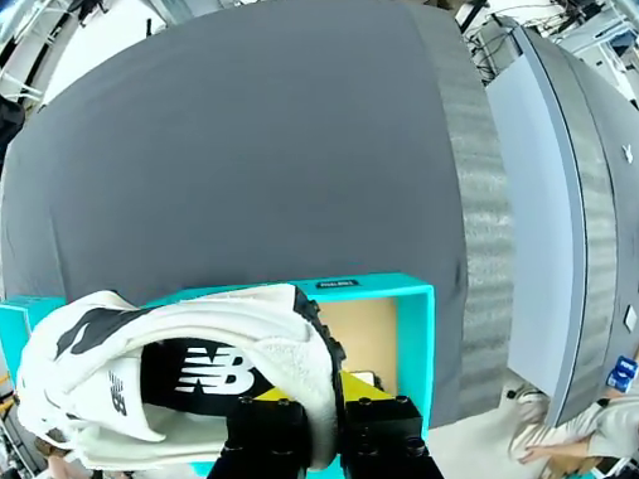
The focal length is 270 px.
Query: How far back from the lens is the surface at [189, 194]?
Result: 42.5 centimetres
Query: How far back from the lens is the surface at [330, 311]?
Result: 41.1 centimetres
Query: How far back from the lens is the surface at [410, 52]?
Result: 43.2 centimetres
